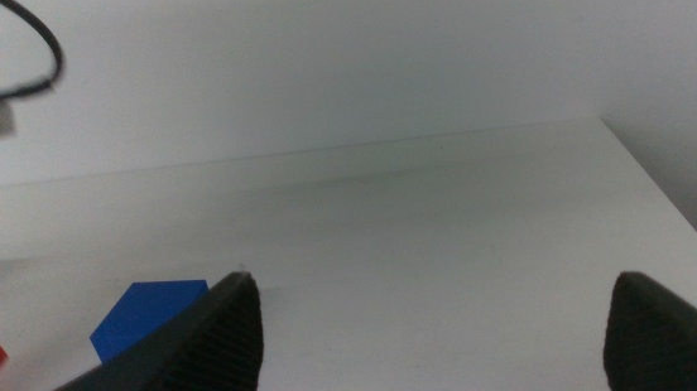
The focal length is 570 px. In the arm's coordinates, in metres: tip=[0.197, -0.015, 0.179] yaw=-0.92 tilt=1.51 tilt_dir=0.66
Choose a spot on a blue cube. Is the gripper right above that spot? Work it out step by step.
Blue cube: pixel (153, 302)
Where the gripper would land: below the image
Offset right in the image ≈ -0.175 m
Offset up in the image ≈ 0.191 m
Image right, in the arm's axes = (cos(yaw), sin(yaw)) = (cos(-0.92), sin(-0.92)) = (0.606, -0.796)
Image up, in the arm's axes = (-sin(yaw), cos(yaw)) = (0.796, 0.606)
Move = offset right × image right + offset up × image up = -0.175 × (0.606, -0.796) + 0.191 × (0.796, 0.606) = (0.046, 0.255) m
Goal = tip + move = (0.197, -0.015) + (0.046, 0.255) = (0.243, 0.240) m
Length of the move = √(0.046² + 0.255²) = 0.259 m
Lined up (within 0.02 m)? 0.259 ≥ 0.02, so no
